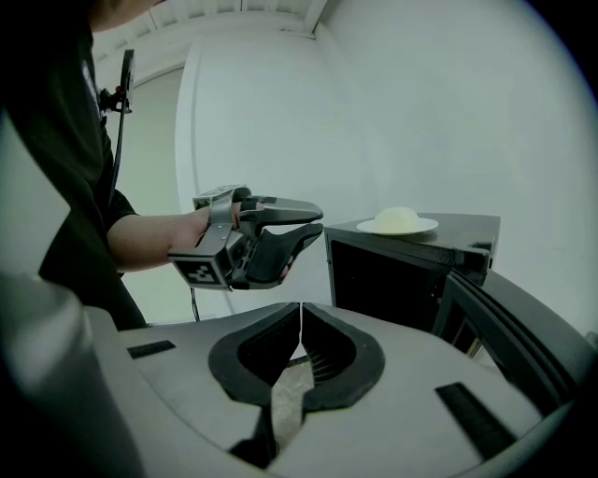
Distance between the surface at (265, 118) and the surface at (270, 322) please 863 mm
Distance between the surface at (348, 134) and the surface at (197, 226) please 909 mm
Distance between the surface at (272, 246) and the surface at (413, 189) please 649 mm
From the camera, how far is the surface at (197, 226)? 150 mm
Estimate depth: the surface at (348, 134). 707 mm
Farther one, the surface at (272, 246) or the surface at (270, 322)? the surface at (272, 246)
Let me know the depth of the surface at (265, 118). 595 mm
